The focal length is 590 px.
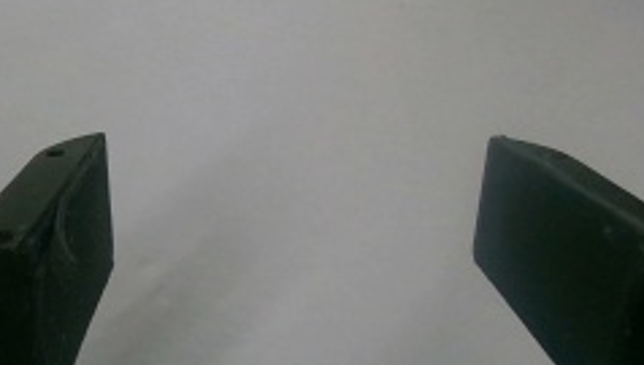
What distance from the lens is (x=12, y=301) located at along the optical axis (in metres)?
0.065

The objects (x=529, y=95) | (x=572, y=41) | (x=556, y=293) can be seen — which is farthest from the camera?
(x=572, y=41)

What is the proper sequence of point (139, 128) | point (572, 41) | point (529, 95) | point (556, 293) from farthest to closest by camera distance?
point (572, 41), point (529, 95), point (139, 128), point (556, 293)

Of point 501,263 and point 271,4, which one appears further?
point 271,4

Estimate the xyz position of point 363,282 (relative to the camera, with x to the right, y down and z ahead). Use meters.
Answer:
(0.011, 0.028, 0.169)

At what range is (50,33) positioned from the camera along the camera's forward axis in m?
0.169

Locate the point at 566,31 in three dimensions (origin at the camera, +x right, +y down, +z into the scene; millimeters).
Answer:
(101, -64, 261)

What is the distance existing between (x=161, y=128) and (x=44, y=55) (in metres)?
0.042

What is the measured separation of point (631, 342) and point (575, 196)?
0.020 m

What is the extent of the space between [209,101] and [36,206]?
0.361 ft

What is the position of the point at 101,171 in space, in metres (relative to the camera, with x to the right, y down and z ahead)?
(-0.037, -0.002, 0.096)

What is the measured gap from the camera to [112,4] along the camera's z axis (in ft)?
0.598

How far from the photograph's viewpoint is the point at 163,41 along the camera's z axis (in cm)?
18.3

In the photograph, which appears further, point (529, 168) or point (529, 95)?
point (529, 95)

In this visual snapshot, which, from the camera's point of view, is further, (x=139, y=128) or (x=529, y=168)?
(x=139, y=128)

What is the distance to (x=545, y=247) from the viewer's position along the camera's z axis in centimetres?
9.3

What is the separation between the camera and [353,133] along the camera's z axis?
19.3cm

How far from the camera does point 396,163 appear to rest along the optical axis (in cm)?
19.4

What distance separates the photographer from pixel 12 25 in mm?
165

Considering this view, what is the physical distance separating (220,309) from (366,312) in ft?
0.134

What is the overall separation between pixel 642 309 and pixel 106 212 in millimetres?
82

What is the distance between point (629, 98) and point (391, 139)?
0.379ft

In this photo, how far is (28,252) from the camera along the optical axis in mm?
64
